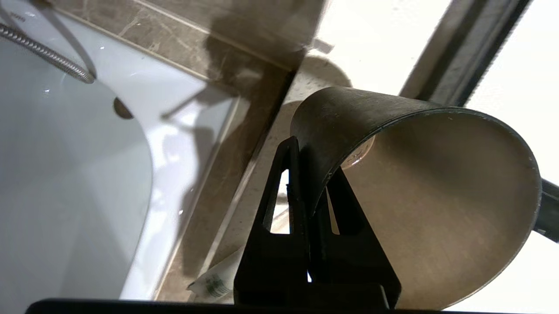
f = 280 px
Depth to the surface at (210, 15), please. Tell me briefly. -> 47.9 cm or so.
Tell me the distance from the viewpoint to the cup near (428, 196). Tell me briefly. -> About 15.6 cm from the camera.
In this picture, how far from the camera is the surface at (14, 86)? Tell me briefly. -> I'd say 80.4 cm.
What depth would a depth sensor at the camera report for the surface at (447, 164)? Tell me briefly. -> It's about 14.7 cm away.
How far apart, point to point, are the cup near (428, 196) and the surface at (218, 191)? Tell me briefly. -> approx 44.5 cm
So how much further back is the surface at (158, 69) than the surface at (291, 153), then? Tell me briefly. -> Close to 35.1 cm.
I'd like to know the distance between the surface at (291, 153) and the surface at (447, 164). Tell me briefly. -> ~8.5 cm
